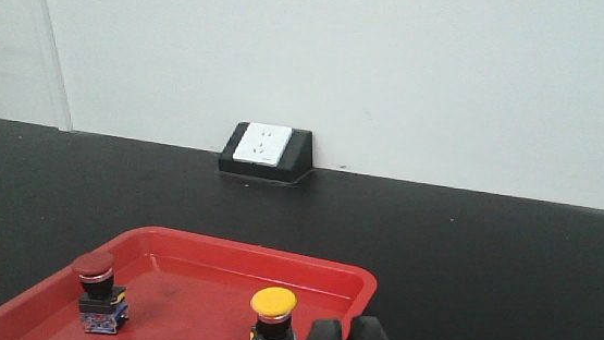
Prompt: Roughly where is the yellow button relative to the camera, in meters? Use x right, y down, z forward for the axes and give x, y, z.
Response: (-0.060, 0.067, 0.462)

